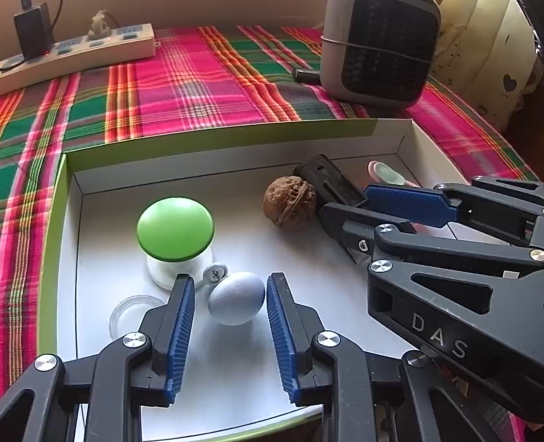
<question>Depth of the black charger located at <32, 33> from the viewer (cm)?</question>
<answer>21.1 centimetres.</answer>
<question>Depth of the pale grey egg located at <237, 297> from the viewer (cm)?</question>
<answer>11.4 centimetres.</answer>
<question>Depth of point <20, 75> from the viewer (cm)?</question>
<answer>22.4 centimetres.</answer>
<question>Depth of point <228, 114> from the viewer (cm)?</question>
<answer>23.1 centimetres.</answer>
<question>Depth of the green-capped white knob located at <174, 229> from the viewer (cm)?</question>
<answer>11.9 centimetres.</answer>
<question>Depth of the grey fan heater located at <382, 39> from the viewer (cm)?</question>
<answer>21.9 centimetres.</answer>
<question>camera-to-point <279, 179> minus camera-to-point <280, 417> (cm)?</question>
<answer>5.2 centimetres.</answer>
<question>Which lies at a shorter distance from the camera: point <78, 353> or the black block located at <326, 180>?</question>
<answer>Point <78, 353>.</answer>
